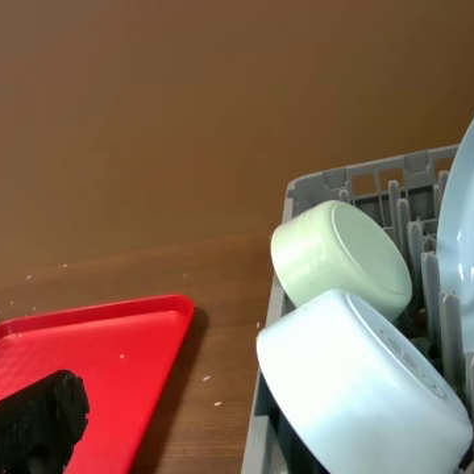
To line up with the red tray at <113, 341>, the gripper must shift left.
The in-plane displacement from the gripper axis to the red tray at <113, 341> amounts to 7.4 inches to the left and 8.9 inches down.
